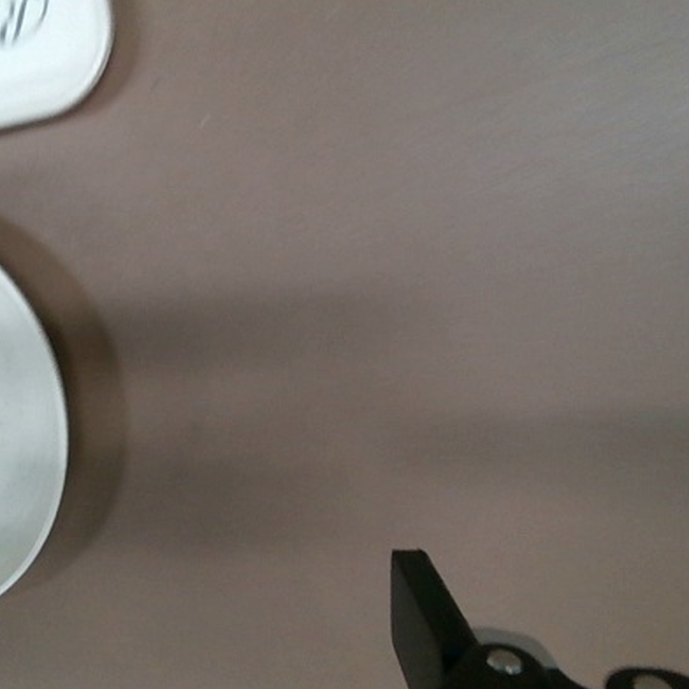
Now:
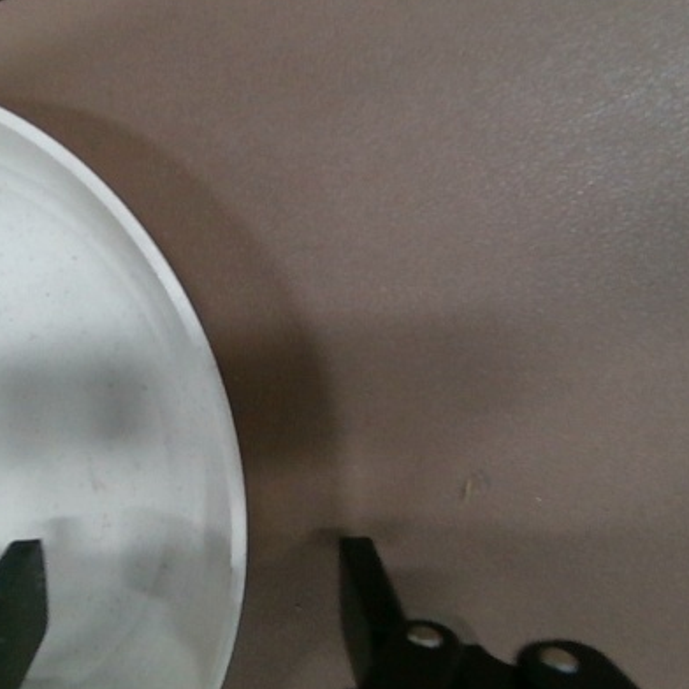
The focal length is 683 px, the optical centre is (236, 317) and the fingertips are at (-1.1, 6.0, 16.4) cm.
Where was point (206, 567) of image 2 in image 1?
[53, 467]
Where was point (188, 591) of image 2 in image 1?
[44, 479]
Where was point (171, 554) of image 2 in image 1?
[37, 461]
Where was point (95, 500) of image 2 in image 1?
out of view
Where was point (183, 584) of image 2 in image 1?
[42, 475]
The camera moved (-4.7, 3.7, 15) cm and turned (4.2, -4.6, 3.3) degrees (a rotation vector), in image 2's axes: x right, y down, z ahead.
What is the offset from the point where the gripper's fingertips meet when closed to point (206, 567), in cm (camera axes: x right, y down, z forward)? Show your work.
Match in image 1: (53, 467)
Lens distortion: small
Corrected for the turn = (53, 467) rotated by (-4.2, 4.6, -3.3) degrees = (118, 526)
Shift in x = 118 - 206 = -88 px
Pixels from centre = 118 - 236 = -118 px
Depth = (focal length * move right - pixels from centre * move ahead) / shift = (683 * (-4.7) - (-118) * 15) / (-88) = (-3210.1 - (-1770)) / (-88) = -1440.1 / (-88) = 16.4 cm
Right of the camera = (x - centre x) * depth / focal length = (206 - 236) * 16.4 / 683 = -0.7 cm
Down from the camera = (y - centre y) * depth / focal length = (567 - 317) * 16.4 / 683 = 6.0 cm
Offset = (right, down, depth) - fingertips = (-0.7, 6.0, 16.4) - (-1.1, 6.0, 16.4) = (0.4, 0.0, 0.0) cm
Would the fingertips close on that exact spot? yes
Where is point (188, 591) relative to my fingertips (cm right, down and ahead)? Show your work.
Match in image 1: (44, 479)
Lens distortion: small
Corrected for the turn = (44, 479) rotated by (-4.2, 4.6, -3.3) degrees = (110, 539)
Shift in x = 110 - 188 = -78 px
Pixels from centre = 110 - 236 = -126 px
Depth = (focal length * move right - pixels from centre * move ahead) / shift = (683 * (-4.7) - (-126) * 15) / (-78) = (-3210.1 - (-1890)) / (-78) = -1320.1 / (-78) = 16.9 cm
Right of the camera = (x - centre x) * depth / focal length = (188 - 236) * 16.9 / 683 = -1.2 cm
Down from the camera = (y - centre y) * depth / focal length = (591 - 317) * 16.9 / 683 = 6.8 cm
Offset = (right, down, depth) - fingertips = (-1.2, 6.8, 16.9) - (-1.1, 6.0, 16.4) = (-0.1, 0.8, 0.5) cm
Would the fingertips close on that exact spot? yes
